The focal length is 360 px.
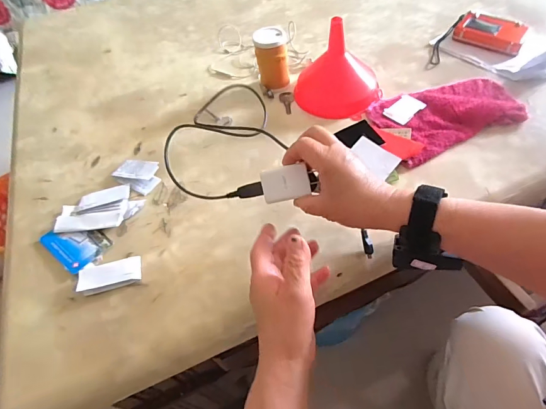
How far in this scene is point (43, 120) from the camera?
0.648 m

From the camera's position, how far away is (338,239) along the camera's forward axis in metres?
0.426

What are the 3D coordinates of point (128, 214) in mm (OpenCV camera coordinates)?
(-187, 13, 493)

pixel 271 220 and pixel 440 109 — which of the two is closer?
pixel 271 220

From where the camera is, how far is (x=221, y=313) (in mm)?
405

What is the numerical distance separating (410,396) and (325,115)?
1032 millimetres

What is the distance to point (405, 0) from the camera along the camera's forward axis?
2.485 feet

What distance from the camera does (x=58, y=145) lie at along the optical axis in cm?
60.6

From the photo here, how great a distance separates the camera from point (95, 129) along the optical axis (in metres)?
0.624

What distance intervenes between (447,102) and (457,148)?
82mm

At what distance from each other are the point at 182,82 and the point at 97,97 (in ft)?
0.489

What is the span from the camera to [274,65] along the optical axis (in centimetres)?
58.1

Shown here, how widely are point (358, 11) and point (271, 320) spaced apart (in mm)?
715

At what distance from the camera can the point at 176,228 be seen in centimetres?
47.2

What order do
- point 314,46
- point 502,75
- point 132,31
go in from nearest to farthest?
1. point 502,75
2. point 314,46
3. point 132,31

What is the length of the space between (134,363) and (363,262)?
10.48 inches

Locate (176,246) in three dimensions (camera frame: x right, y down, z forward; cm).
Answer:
(-11.7, 5.1, 45.6)

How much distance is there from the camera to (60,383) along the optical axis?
0.378 meters

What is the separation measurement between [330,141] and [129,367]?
0.310 meters

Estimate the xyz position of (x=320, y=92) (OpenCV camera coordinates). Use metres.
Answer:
(0.076, -0.176, 0.562)

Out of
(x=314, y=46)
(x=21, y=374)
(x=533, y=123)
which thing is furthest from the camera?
(x=314, y=46)

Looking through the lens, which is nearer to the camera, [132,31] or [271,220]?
[271,220]

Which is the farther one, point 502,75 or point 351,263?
point 502,75
